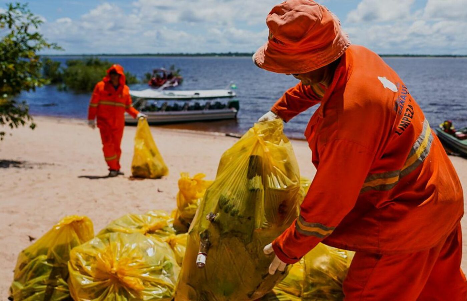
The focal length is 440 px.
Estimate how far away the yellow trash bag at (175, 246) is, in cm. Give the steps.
Edge pixels: (179, 233), (179, 266)
True span ~ 20.7 cm
Span in pixels = 266 - 233 = 33 px
Depth = focal length * true span / span in pixels = 440 * 20.7 / 33 = 276.0 cm
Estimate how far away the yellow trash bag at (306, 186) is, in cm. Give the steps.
Edge pixels: (305, 176), (305, 193)
True span ~ 11.0 cm
Span in pixels = 193 - 176 = 17 px
Depth = focal length * true span / span in pixels = 440 * 11.0 / 17 = 284.7 cm
